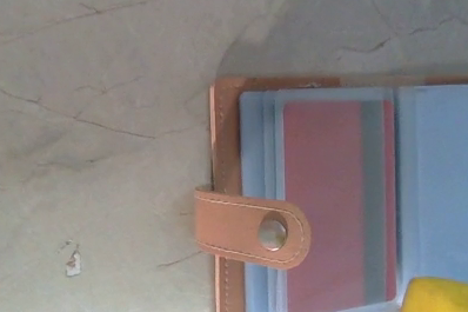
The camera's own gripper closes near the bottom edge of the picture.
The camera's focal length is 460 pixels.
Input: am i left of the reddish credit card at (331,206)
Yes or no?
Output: Yes.
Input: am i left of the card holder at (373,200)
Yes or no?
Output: Yes.
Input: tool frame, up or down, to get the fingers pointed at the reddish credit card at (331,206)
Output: Down.
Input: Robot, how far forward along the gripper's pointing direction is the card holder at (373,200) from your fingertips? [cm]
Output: 9.2 cm.
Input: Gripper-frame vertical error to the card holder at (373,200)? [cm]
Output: Down 3.9 cm.
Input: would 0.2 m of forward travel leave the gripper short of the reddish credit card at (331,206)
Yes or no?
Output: No.
